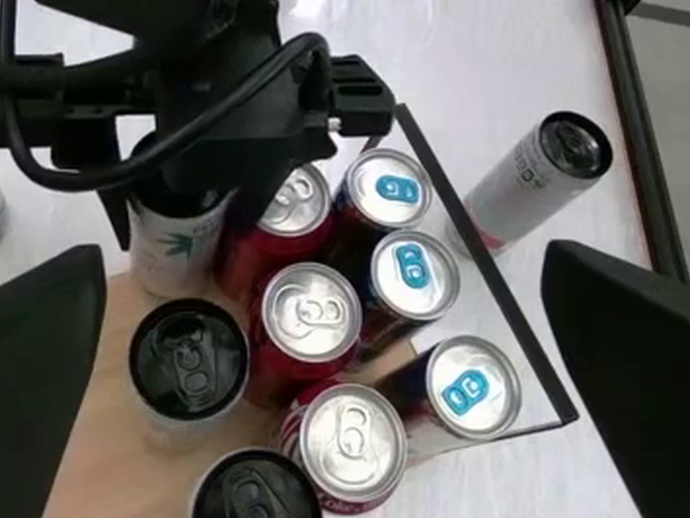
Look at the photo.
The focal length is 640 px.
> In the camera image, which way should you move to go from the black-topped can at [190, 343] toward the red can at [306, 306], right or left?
right
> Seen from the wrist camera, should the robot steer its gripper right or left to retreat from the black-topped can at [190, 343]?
right
